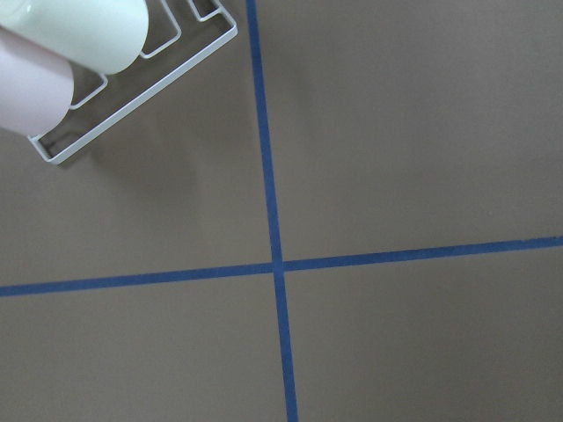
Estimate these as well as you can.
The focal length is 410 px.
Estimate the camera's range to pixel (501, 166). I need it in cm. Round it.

~39 cm.

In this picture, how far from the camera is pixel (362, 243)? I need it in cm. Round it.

~39 cm.

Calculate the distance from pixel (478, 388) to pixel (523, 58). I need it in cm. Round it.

~32 cm.

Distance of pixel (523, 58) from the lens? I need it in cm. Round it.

~40 cm.

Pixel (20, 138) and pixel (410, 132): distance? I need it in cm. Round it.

~38 cm.

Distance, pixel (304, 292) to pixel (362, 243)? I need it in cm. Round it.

~7 cm.

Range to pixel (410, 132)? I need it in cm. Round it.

~40 cm.

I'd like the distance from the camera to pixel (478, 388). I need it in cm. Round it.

~37 cm.

